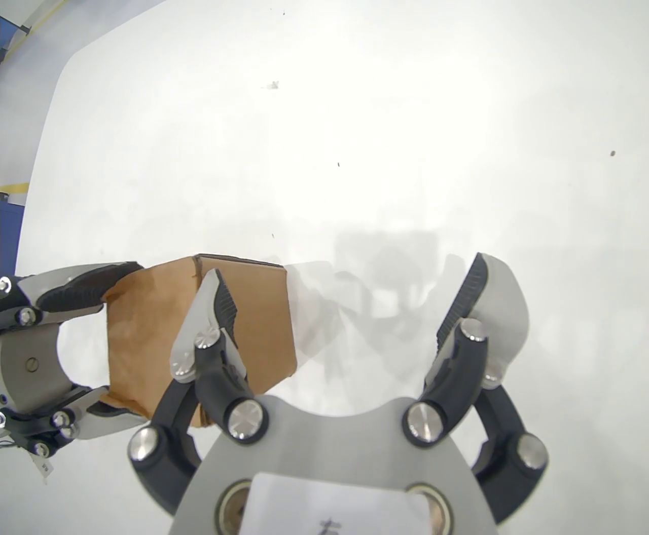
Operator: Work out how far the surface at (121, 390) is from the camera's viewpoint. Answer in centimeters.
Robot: The depth is 12.4 cm.
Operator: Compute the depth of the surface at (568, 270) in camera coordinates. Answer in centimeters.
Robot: I'd estimate 13.3 cm.
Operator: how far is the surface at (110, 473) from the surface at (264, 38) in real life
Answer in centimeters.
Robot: Straight line: 48.9 cm.
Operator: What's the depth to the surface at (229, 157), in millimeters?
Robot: 220 mm, roughly.
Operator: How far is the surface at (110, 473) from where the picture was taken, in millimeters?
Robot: 233 mm or so.
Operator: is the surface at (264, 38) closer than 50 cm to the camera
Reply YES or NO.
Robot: YES.
